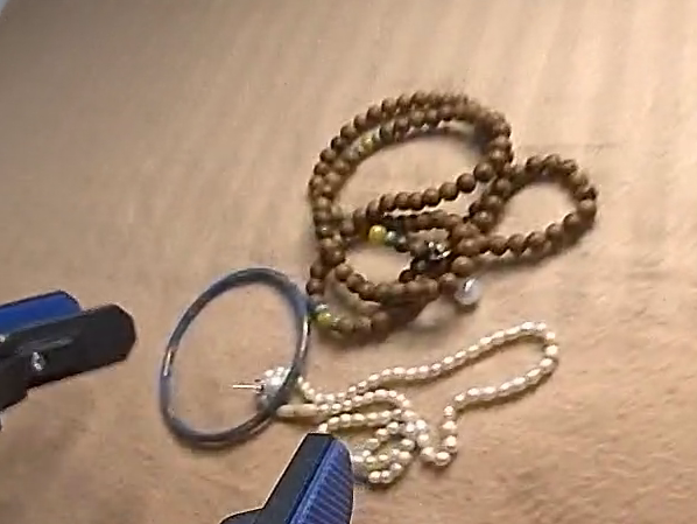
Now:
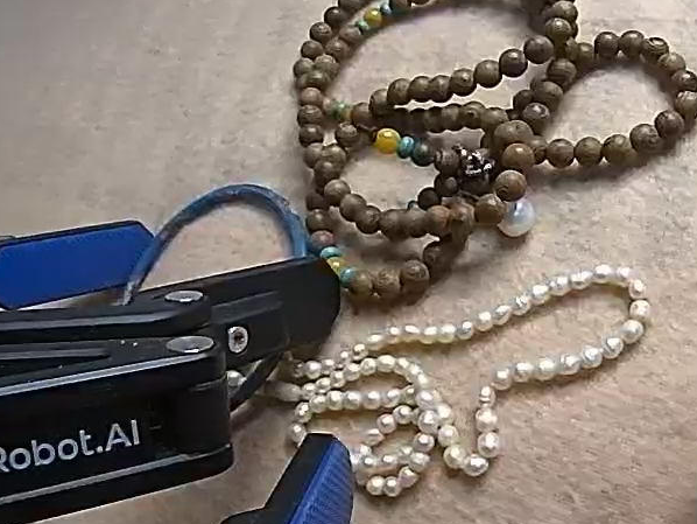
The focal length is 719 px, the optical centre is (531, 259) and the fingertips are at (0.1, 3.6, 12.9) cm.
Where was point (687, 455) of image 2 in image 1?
[581, 447]
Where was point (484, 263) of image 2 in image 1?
[447, 323]
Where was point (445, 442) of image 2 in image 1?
[422, 445]
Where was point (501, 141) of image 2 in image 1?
[457, 237]
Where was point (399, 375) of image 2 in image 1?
[390, 402]
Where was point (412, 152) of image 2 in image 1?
[394, 242]
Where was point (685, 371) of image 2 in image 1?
[581, 391]
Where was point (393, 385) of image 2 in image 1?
[386, 408]
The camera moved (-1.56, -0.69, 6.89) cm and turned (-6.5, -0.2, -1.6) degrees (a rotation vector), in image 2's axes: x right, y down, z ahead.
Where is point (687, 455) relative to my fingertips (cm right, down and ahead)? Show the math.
Match in image 1: (581, 447)
Lens distortion: small
Without the rotation = (581, 447) rotated by (6.5, 0.2, 1.6) degrees = (578, 363)
Shift in x = 578 - 687 = -109 px
Pixels from centre = 578 - 531 = 47 px
Depth = (focal length · move right - pixels from centre · move ahead) / shift = (719 · (-1.56) - 47 · 6.89) / (-109) = (-1121.64 - 323.83) / (-109) = -1445.47 / (-109) = 13.3 cm
Right of the camera ≈ 3.0 cm
Down from the camera ≈ 3.8 cm
From the fingertips = (right, down, depth) - fingertips = (3.0, 3.8, 13.3) - (0.1, 3.6, 12.9) = (2.9, 0.2, 0.4) cm
Between the fingers? maybe
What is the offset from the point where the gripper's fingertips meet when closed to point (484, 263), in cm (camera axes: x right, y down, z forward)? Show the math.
Match in image 1: (447, 323)
Lens distortion: small
Without the rotation = (447, 323) rotated by (6.5, 0.2, 1.6) degrees = (449, 239)
Shift in x = 449 - 484 = -35 px
Pixels from centre = 449 - 531 = -82 px
Depth = (focal length · move right - pixels from centre · move ahead) / shift = (719 · (-1.56) - (-82) · 6.89) / (-35) = (-1121.64 - (-564.98)) / (-35) = -556.66 / (-35) = 15.9 cm
Right of the camera = (x - centre x) · depth / focal length = (484 - 531) · 15.9 / 719 = -1.0 cm
Down from the camera = (y - centre y) · depth / focal length = (263 - 259) · 15.9 / 719 = 0.1 cm
From the fingertips = (right, down, depth) - fingertips = (-1.0, 0.1, 15.9) - (0.1, 3.6, 12.9) = (-1.1, -3.5, 3.0) cm
Between the fingers? no
